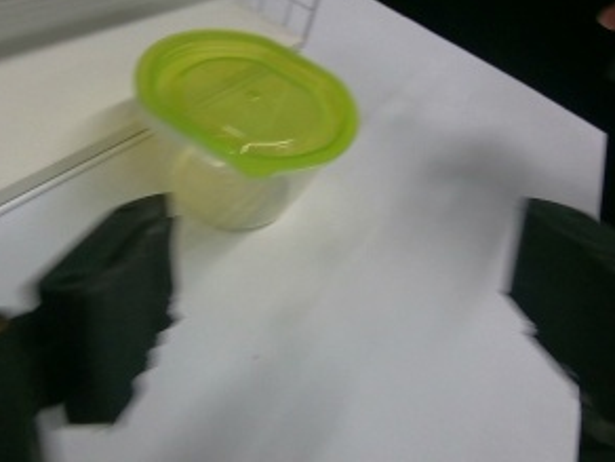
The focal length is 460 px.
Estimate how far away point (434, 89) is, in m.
0.419
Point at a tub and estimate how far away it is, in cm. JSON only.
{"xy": [245, 131], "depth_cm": 20.4}
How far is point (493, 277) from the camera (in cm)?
27.4
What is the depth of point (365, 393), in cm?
19.9
